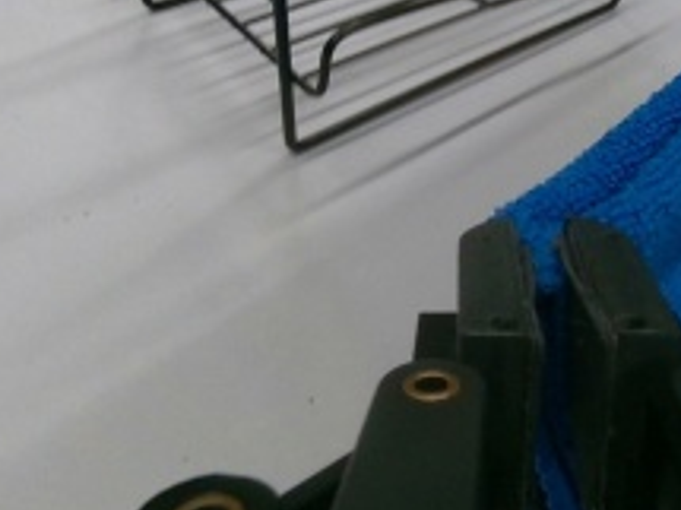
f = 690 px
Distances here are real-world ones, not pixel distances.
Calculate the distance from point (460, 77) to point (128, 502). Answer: about 202 mm
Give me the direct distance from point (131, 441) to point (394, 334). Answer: about 76 mm
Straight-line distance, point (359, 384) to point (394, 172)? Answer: about 87 mm
